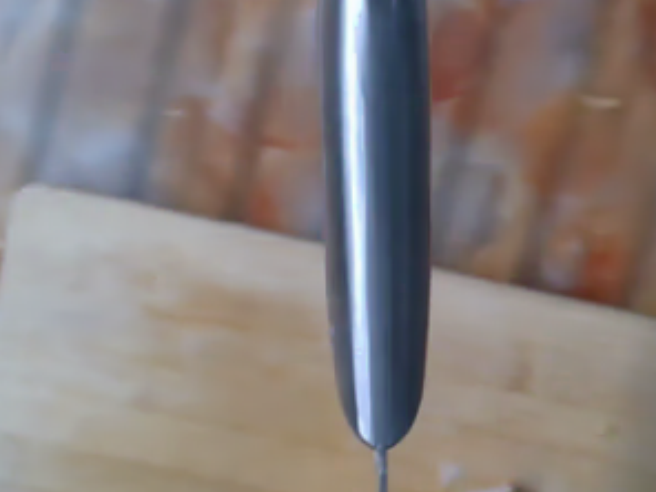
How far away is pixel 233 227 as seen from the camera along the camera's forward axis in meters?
0.388

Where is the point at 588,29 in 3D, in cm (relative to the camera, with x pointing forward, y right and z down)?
(38.6, 10.1, -8.4)

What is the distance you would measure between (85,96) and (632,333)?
0.232 metres

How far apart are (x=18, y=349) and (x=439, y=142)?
0.598ft

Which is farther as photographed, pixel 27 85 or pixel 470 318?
pixel 27 85

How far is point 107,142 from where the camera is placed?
0.406m

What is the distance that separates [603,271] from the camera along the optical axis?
15.38 inches

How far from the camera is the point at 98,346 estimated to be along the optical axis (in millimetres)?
394

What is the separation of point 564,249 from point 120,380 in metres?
0.181

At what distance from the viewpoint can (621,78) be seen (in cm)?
38.6

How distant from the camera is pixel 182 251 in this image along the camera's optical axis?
389mm

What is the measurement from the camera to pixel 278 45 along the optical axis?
39.8cm

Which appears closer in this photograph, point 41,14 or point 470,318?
point 470,318

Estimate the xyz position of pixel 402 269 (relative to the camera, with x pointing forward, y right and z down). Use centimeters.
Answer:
(15.2, 1.1, 0.4)

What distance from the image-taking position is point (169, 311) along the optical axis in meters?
0.391

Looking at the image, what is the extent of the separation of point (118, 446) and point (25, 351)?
51 mm

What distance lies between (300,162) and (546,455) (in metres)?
0.150

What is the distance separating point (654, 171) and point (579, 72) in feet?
0.161

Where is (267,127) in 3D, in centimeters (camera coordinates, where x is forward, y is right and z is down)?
(40.0, -2.4, -4.7)

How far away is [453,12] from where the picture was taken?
391 mm
